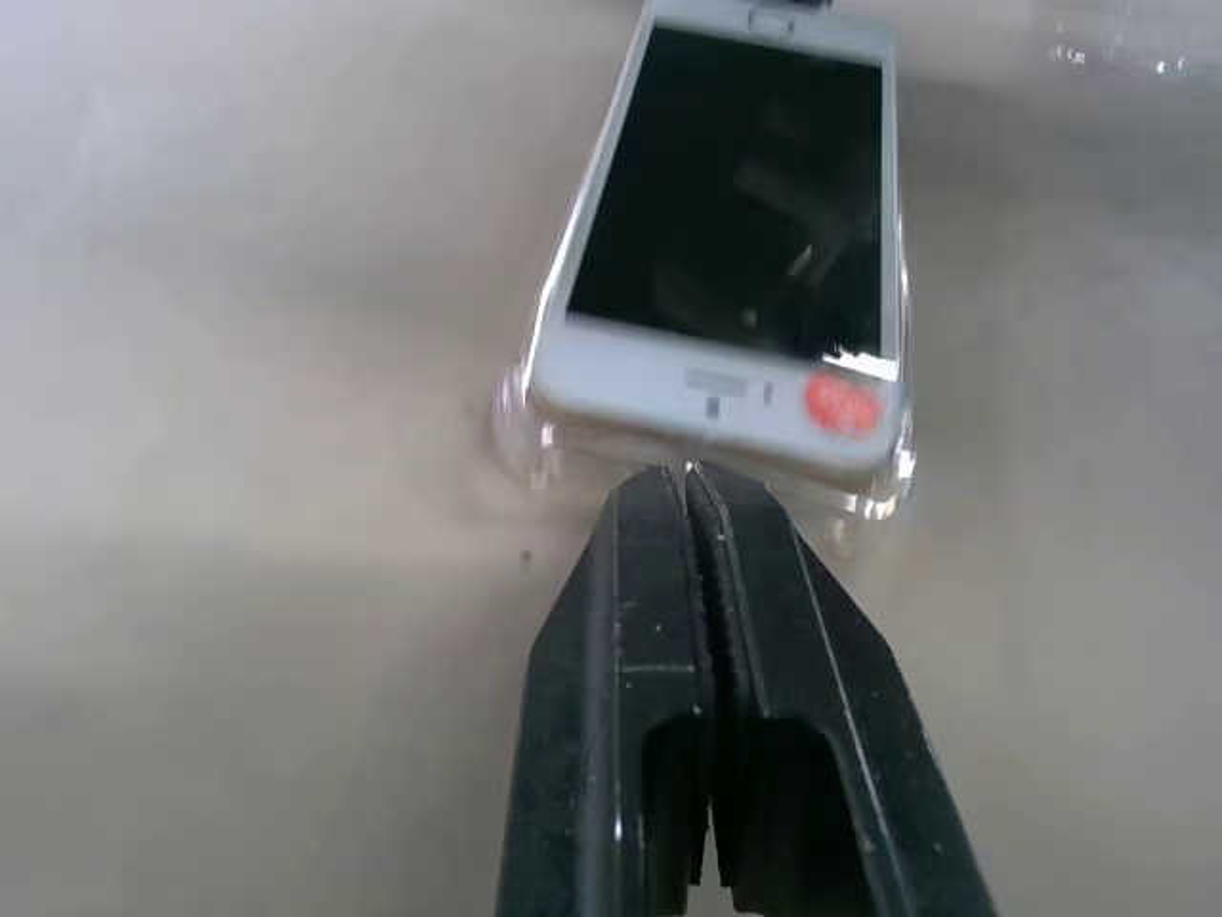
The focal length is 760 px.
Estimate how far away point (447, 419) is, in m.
0.110
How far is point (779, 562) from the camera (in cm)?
6.9
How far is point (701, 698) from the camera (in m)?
0.059
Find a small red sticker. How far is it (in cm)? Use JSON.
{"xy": [841, 404], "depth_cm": 10.8}
